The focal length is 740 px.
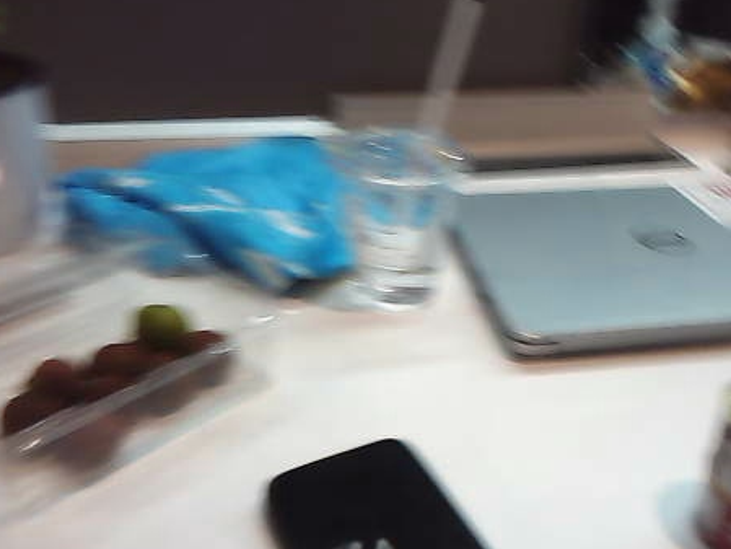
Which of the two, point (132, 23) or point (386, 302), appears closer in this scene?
point (386, 302)

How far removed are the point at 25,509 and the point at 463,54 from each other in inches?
23.79

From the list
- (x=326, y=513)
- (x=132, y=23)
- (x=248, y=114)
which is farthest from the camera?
(x=248, y=114)

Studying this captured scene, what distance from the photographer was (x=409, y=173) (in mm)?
464

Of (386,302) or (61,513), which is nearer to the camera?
(61,513)

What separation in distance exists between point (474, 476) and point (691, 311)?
7.99 inches

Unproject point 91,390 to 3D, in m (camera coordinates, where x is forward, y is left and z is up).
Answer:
(0.405, 0.143, -0.061)

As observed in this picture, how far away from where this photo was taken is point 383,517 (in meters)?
0.34

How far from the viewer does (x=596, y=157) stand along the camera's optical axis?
78.1cm

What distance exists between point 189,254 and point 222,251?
0.03 metres

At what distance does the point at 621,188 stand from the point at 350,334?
1.022ft

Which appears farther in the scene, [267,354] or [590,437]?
[267,354]

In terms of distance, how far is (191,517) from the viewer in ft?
1.18

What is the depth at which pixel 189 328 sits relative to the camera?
456 mm

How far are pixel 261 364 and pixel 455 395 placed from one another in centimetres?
12.1

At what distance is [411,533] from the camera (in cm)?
33.4

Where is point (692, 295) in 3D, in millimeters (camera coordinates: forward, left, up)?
(494, -226, -15)

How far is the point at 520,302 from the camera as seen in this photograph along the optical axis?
48.4cm

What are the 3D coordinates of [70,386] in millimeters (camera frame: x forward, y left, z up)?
(406, 153, -59)

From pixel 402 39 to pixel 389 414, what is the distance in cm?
47.6

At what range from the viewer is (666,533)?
34.6 centimetres

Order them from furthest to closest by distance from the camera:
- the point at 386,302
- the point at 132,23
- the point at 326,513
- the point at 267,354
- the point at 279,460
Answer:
the point at 132,23 > the point at 386,302 > the point at 267,354 > the point at 279,460 > the point at 326,513

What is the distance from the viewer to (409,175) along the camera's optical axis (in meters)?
0.46
